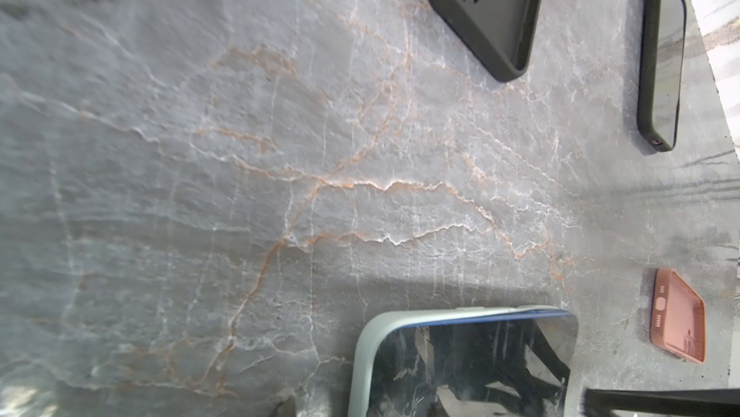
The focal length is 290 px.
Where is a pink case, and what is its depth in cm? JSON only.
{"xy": [677, 325], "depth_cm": 32.4}
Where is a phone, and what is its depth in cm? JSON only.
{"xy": [666, 12], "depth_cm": 27.6}
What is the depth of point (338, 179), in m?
0.110
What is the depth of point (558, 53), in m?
0.193
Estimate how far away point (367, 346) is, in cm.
10.1
